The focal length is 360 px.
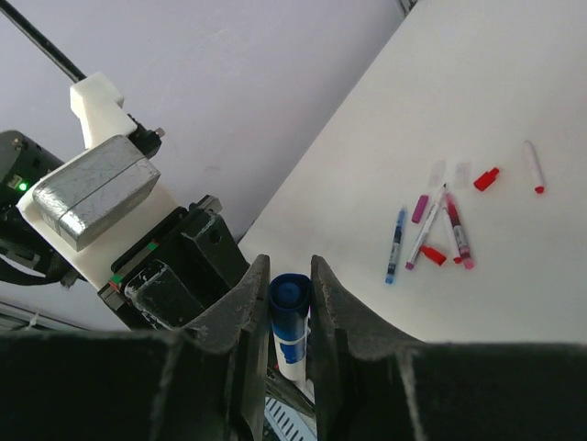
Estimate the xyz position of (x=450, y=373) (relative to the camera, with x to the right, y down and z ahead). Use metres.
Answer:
(0.014, 0.014, 0.032)

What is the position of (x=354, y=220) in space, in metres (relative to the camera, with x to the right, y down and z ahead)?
(0.090, -0.001, 0.558)

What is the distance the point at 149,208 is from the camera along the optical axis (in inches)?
7.03

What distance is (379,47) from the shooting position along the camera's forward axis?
2.888 ft

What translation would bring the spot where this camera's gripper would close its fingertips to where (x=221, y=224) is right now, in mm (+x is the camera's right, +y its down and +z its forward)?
(-37, -15, 39)

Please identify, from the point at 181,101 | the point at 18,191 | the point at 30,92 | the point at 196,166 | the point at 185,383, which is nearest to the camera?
the point at 185,383

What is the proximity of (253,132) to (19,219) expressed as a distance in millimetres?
618

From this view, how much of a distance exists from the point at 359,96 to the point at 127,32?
1.414 ft

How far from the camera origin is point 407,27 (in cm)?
74.0

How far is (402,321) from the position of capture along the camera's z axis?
43.1cm

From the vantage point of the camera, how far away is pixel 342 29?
0.808 metres

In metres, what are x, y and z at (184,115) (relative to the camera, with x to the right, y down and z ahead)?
(-0.214, -0.201, 0.685)

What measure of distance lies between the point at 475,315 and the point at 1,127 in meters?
0.703

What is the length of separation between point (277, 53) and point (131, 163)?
2.261 ft

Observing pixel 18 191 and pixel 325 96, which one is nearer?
pixel 18 191

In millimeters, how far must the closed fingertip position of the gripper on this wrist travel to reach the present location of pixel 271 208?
561

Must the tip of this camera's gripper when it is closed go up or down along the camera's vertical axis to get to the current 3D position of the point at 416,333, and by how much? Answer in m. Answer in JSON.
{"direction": "down", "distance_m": 0.114}

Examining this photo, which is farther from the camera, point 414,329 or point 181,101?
point 181,101

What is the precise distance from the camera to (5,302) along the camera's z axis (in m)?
0.603

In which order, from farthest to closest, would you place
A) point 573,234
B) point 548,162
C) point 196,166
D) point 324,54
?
1. point 324,54
2. point 196,166
3. point 548,162
4. point 573,234

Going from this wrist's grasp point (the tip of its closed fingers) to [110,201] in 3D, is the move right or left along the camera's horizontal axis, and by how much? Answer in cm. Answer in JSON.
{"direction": "left", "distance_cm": 6.7}

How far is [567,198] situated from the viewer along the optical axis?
1.263 ft

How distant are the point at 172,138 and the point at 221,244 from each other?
564 millimetres

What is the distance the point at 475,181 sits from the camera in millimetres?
460

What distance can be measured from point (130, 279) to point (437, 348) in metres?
0.155

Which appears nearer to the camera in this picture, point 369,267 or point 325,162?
point 369,267

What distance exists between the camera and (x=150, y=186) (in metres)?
0.149
